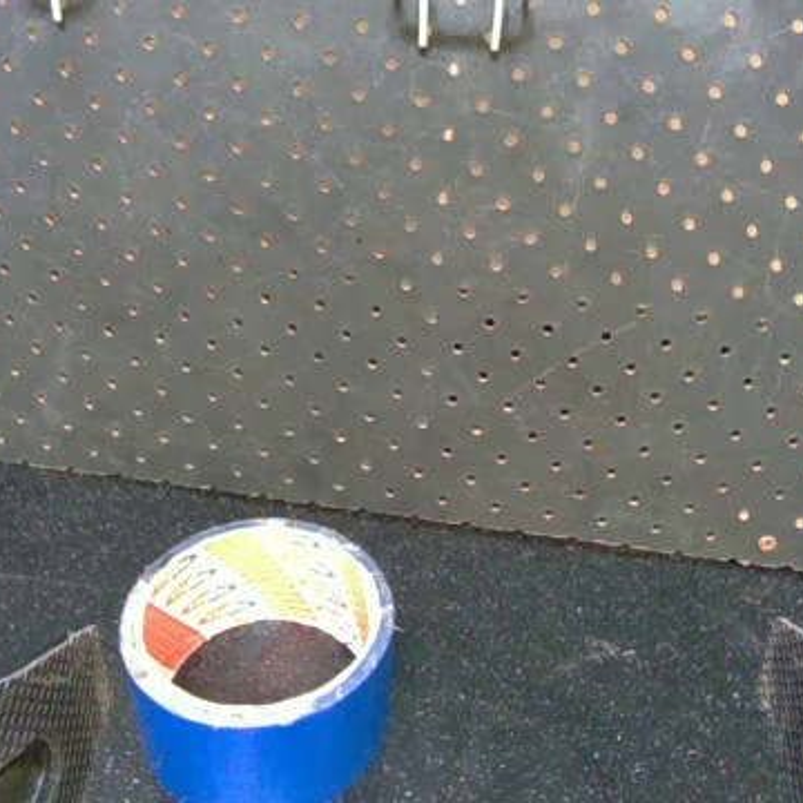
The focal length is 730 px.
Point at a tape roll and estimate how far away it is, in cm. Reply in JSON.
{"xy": [257, 612], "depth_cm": 30.5}
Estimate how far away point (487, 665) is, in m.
0.290
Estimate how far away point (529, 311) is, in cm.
31.9
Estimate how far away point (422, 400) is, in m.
0.342
